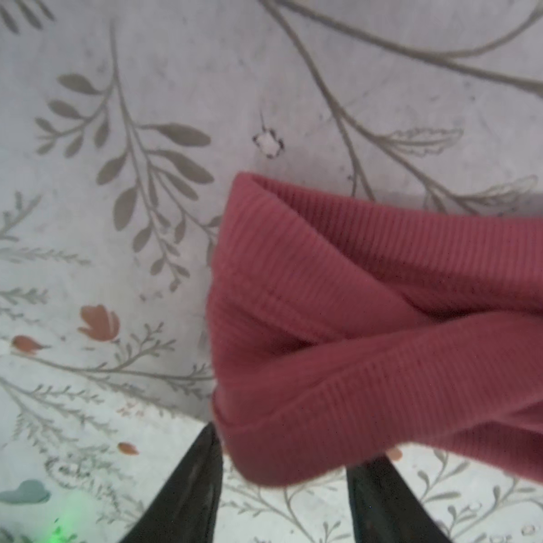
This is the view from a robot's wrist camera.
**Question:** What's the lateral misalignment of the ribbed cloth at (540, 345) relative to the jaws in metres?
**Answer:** 0.057 metres to the right

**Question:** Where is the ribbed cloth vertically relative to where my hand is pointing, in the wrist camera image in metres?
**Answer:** 0.043 metres up

